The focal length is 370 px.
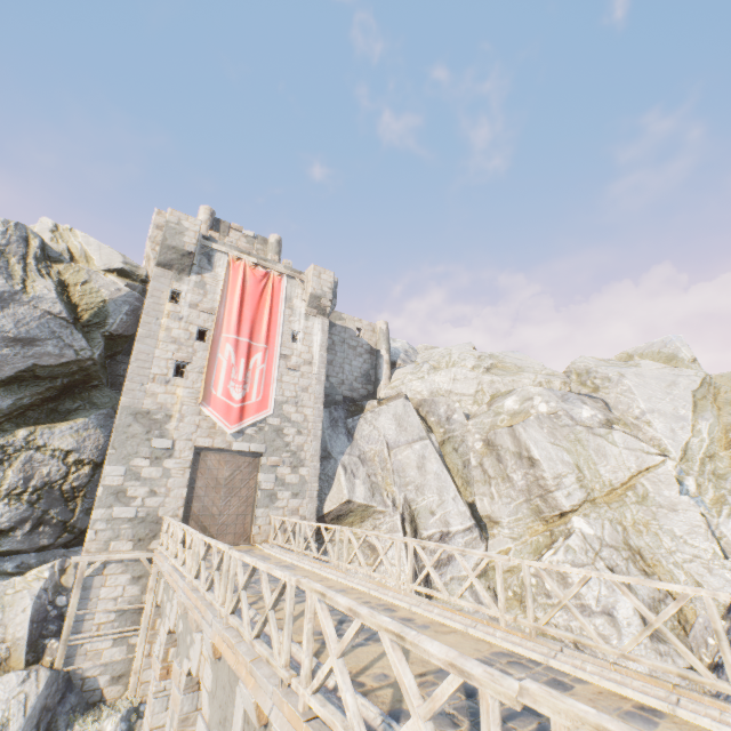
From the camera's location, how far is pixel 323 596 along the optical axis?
398 centimetres

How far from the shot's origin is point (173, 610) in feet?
33.8

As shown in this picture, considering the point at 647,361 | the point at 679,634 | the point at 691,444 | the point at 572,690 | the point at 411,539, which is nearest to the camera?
the point at 572,690

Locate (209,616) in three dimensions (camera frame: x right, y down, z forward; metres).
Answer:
(-2.94, 4.73, 6.89)

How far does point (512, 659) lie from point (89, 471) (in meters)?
16.2

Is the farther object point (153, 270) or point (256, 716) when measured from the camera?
point (153, 270)

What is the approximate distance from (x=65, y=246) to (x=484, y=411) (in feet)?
82.2

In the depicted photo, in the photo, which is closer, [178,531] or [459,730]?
[459,730]

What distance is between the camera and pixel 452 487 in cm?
2019

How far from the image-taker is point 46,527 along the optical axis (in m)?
13.4

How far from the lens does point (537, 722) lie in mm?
3953

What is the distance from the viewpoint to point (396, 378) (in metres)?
26.0

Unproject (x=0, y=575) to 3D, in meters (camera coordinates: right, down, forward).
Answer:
(-12.63, 7.25, 12.65)

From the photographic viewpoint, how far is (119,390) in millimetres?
17156

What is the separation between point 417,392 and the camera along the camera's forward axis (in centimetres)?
2542

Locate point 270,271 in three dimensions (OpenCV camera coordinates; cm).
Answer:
(-517, -511, 1981)

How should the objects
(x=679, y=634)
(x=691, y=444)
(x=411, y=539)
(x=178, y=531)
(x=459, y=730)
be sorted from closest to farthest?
1. (x=459, y=730)
2. (x=411, y=539)
3. (x=178, y=531)
4. (x=679, y=634)
5. (x=691, y=444)

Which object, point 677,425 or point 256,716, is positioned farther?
point 677,425

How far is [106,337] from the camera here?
54.2 feet

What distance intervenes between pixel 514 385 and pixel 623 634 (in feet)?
46.6

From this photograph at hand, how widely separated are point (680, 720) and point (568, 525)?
48.8 ft

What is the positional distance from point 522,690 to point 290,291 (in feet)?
65.3

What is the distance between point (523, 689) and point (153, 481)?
618 inches
